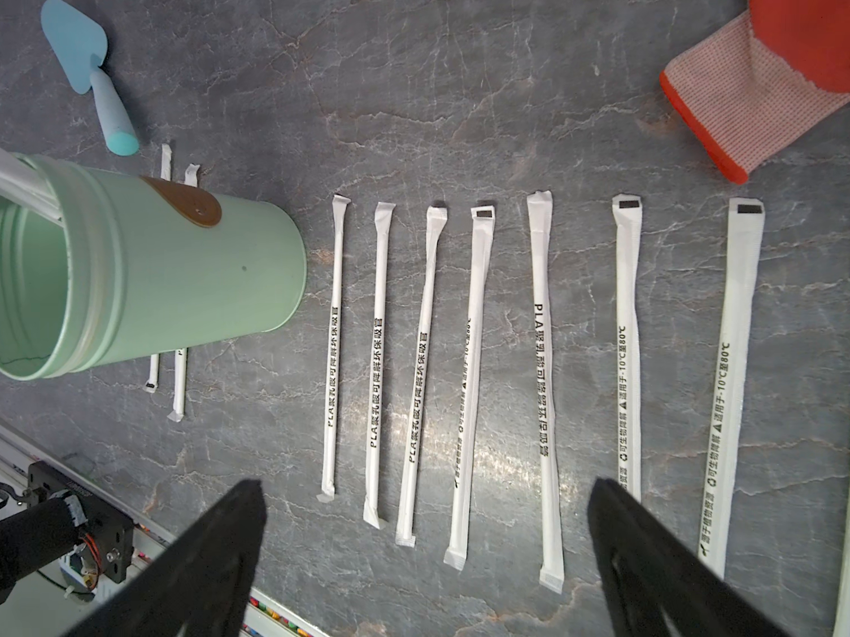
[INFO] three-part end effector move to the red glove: right 191 mm, up 111 mm, forward 144 mm
